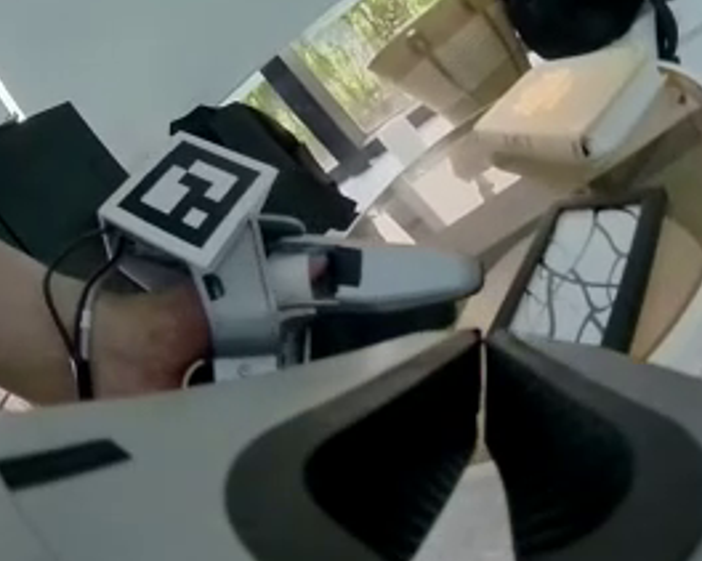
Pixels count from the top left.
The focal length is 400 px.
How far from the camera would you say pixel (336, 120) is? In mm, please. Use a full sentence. Pixel (336, 120) is at a depth of 1069 mm.
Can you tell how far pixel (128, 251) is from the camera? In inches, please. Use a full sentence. The camera is separated from pixel (128, 251) by 8 in.
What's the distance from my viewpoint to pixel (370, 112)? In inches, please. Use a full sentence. Pixel (370, 112) appears at a camera distance of 43 in.
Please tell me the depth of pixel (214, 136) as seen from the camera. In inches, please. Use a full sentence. The depth of pixel (214, 136) is 35 in.
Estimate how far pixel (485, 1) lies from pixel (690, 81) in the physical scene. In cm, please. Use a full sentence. The straight-line distance between pixel (690, 81) and pixel (485, 1) is 52 cm.
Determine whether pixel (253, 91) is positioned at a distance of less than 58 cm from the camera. no
